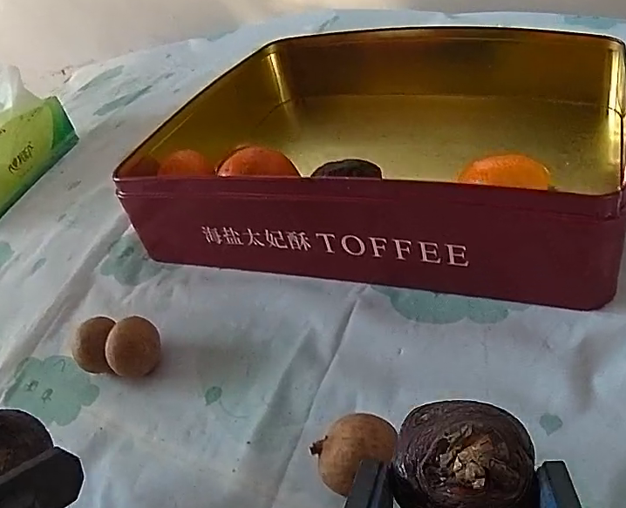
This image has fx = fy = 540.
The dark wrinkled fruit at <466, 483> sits 9.9 cm from the camera.
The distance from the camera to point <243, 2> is 74.0 cm.
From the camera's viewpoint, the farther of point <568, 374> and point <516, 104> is point <516, 104>.
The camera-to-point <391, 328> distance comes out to 19.8 cm.
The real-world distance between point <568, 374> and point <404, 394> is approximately 5.6 cm.
